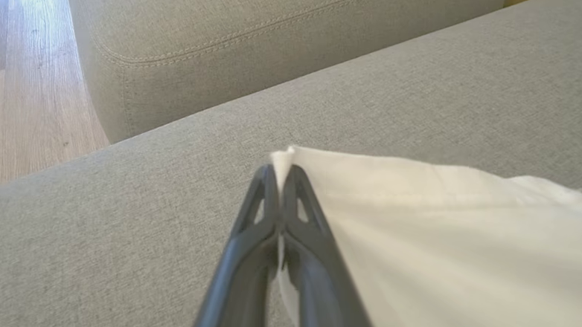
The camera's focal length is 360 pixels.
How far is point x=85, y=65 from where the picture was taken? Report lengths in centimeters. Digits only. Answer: 39.2
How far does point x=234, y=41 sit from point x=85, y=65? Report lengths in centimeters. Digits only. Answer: 17.5
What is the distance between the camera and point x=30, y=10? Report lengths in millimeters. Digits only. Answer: 1028
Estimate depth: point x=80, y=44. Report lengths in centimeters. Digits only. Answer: 41.0
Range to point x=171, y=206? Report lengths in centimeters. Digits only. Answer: 20.7
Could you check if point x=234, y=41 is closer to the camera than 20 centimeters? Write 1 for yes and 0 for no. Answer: 0
